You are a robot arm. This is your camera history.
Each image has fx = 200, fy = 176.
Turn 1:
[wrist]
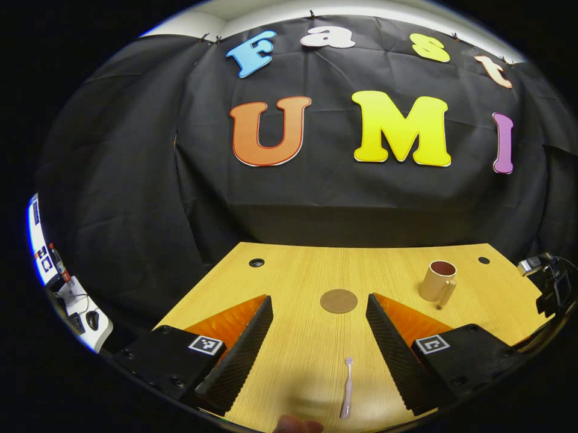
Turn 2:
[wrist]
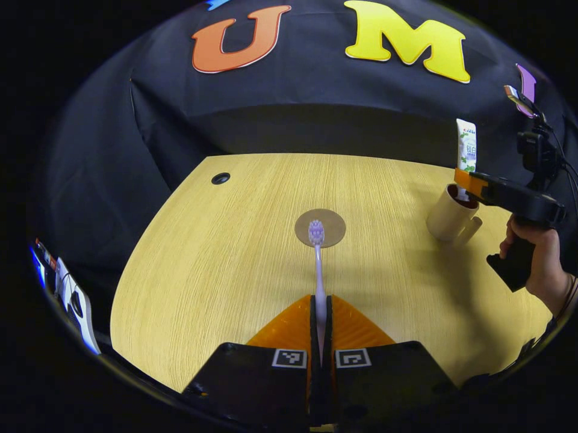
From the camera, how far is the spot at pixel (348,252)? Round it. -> 31 cm
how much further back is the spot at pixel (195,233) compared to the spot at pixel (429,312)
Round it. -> 18 cm
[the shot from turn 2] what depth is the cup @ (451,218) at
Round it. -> 25 cm
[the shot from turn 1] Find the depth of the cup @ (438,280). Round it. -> 27 cm
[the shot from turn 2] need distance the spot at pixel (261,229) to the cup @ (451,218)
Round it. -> 36 cm
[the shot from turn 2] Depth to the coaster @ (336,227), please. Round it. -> 35 cm
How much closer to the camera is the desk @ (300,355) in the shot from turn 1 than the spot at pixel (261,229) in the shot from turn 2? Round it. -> 13 cm
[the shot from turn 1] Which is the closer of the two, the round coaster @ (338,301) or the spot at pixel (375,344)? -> The spot at pixel (375,344)
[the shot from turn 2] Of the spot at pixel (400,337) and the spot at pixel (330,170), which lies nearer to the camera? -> The spot at pixel (400,337)
